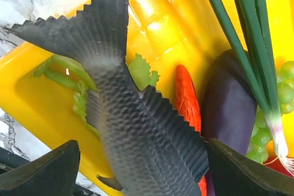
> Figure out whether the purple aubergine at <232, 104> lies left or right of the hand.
Right, as far as I can tell.
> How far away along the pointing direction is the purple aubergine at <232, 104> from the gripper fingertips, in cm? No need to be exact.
Approx. 6 centimeters.
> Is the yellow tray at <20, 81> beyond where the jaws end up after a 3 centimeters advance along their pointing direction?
no
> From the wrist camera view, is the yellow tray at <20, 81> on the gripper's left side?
yes
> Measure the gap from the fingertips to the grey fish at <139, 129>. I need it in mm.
12 millimeters, roughly.
